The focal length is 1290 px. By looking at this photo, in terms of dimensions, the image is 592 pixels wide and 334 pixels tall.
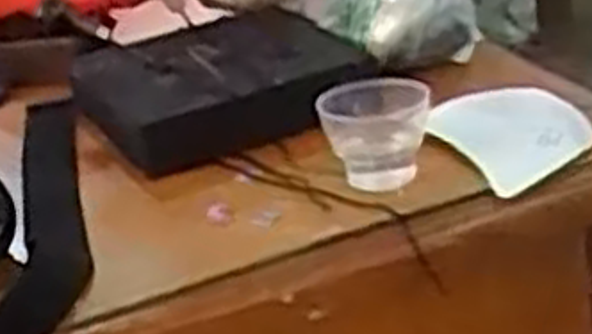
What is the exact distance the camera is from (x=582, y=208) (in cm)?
63.5

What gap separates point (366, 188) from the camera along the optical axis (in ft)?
2.137

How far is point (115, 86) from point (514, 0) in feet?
4.494

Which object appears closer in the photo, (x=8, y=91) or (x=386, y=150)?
(x=386, y=150)

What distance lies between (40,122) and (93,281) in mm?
247

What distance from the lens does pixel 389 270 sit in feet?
1.959

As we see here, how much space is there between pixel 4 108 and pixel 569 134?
37.3cm

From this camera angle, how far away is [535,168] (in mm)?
637

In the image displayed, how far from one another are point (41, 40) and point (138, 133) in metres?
0.151

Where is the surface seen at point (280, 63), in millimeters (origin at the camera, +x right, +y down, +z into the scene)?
(-8, -58, 720)

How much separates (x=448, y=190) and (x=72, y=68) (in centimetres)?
28.2

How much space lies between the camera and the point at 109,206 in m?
0.684

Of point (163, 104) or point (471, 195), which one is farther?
point (163, 104)

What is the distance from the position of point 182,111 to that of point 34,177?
0.095 metres

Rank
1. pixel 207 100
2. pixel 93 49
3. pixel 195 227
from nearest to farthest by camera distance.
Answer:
1. pixel 195 227
2. pixel 207 100
3. pixel 93 49

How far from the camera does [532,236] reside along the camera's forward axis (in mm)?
622

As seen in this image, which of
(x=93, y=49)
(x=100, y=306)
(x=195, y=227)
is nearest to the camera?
(x=100, y=306)

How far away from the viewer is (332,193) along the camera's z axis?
634 millimetres

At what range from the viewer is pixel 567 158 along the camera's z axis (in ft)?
2.079

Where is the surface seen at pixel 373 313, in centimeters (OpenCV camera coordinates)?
(3.7, 6.9, 60.9)

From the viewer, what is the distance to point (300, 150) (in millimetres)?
675

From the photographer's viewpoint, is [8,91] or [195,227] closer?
[195,227]

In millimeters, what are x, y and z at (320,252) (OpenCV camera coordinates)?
(11, 39, 590)
